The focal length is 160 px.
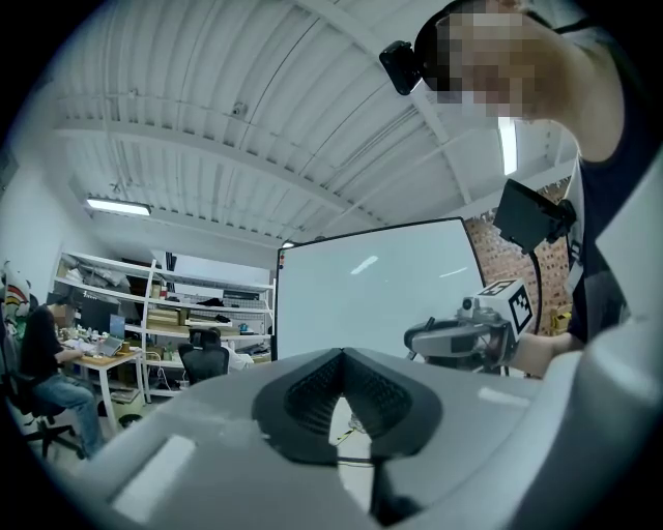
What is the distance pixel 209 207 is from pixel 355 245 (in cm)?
234.5

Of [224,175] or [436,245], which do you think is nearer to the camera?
[436,245]

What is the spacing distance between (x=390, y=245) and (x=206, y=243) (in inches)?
123.57

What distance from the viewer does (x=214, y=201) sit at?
5.829 ft

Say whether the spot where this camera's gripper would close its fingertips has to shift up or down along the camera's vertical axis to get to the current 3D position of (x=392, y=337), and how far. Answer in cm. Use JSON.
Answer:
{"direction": "down", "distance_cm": 27.0}

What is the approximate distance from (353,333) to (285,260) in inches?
23.10

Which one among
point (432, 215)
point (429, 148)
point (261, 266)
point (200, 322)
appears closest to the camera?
point (429, 148)

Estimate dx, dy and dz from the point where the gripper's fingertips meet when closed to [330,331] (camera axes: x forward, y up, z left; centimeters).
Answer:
(63.6, -26.8, 3.0)

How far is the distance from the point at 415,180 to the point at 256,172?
189.9cm

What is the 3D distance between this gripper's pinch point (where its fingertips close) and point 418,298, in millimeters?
682

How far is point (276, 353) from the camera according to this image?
780 mm

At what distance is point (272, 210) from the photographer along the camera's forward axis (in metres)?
2.142

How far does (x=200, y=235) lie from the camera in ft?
7.645

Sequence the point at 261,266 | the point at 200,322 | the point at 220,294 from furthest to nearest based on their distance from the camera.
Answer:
the point at 220,294, the point at 261,266, the point at 200,322

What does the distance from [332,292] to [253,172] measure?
146.0cm

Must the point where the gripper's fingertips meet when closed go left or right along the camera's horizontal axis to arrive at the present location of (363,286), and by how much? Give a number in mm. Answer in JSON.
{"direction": "right", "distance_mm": 129}

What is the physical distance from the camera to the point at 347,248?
847 mm

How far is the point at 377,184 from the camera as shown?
1825 mm

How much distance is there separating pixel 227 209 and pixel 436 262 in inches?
102.19

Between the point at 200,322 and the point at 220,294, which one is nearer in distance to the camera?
the point at 200,322

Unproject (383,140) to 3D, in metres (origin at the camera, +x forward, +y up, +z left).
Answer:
(1.252, 1.254, -0.475)

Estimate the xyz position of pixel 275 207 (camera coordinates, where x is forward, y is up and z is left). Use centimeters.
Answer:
(208.8, 86.5, 86.9)

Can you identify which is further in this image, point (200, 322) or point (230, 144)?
point (200, 322)

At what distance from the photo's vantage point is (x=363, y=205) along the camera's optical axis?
2.216 meters

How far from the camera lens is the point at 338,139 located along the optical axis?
124.9cm

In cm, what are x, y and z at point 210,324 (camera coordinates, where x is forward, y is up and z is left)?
(169.2, -76.2, 165.8)

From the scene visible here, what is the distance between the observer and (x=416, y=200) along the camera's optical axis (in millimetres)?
2106
